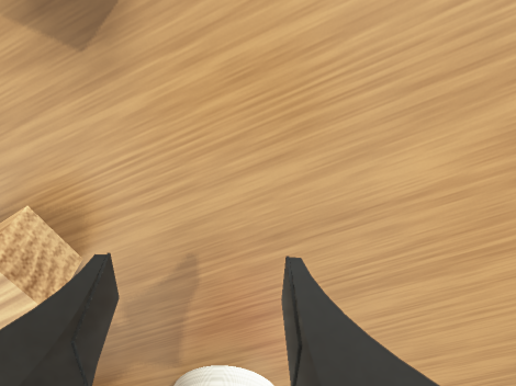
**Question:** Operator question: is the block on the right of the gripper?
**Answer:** no

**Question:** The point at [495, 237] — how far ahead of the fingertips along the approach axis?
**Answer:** 1.8 inches

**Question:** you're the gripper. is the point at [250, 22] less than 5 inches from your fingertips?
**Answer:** yes

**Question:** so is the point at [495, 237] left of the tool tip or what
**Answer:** no

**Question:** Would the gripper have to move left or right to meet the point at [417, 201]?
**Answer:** right

